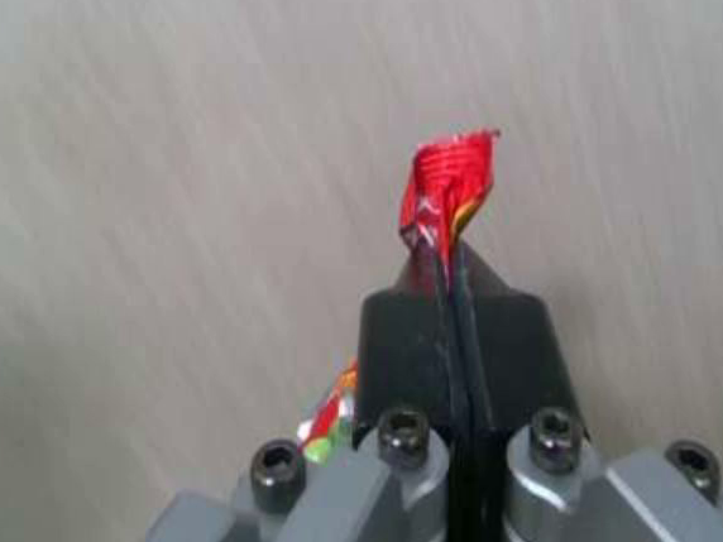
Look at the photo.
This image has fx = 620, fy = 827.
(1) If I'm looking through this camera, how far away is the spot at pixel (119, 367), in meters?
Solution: 0.24 meters
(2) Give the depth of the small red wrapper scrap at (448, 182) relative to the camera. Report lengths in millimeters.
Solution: 149 millimeters
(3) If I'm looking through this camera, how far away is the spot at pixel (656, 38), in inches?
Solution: 9 inches
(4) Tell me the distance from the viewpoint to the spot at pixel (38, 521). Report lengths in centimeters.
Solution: 23 centimeters
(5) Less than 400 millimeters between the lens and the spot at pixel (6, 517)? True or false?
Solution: True
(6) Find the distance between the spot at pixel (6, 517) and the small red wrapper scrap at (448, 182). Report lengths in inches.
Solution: 8 inches
